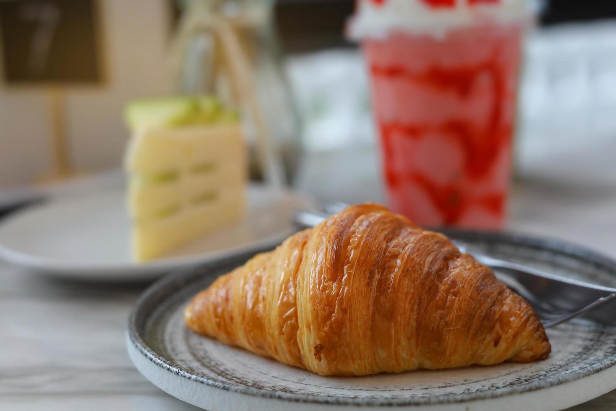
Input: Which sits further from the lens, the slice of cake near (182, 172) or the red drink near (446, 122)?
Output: slice of cake
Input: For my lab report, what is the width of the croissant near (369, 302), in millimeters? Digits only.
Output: 66
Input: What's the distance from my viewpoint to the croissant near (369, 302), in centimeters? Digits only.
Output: 38.7
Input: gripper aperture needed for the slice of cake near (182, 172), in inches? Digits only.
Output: 3.0
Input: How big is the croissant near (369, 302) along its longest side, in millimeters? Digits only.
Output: 133
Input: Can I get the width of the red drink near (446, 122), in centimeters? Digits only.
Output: 10.2
